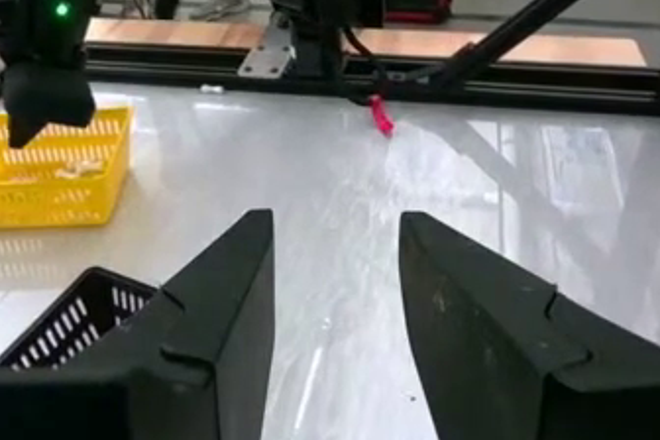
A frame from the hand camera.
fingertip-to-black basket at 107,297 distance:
34.5 cm
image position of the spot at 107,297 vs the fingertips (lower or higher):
lower
